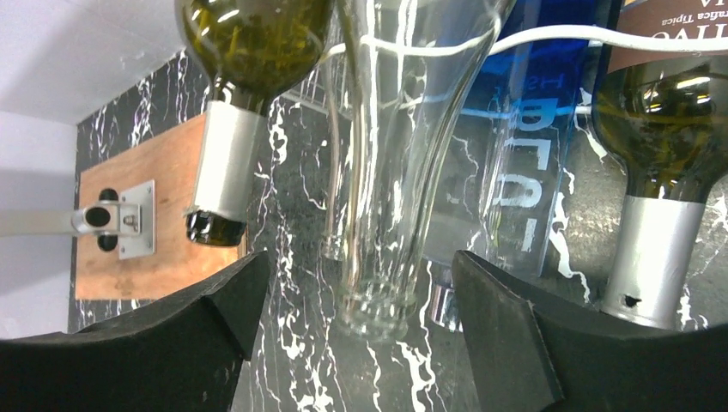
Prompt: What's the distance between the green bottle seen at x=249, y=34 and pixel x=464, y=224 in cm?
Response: 18.2 centimeters

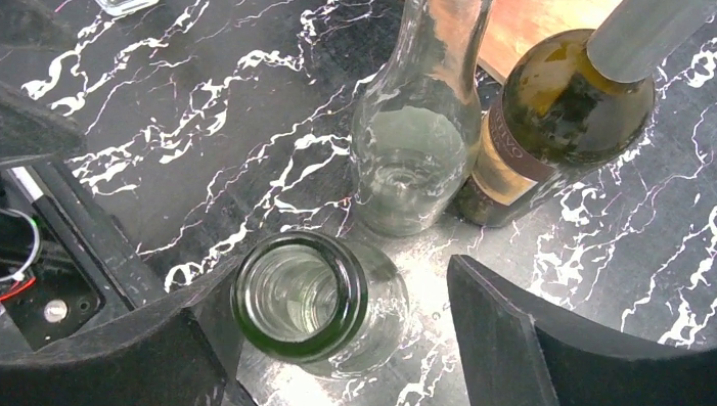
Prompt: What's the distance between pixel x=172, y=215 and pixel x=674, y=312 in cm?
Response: 45.5 centimeters

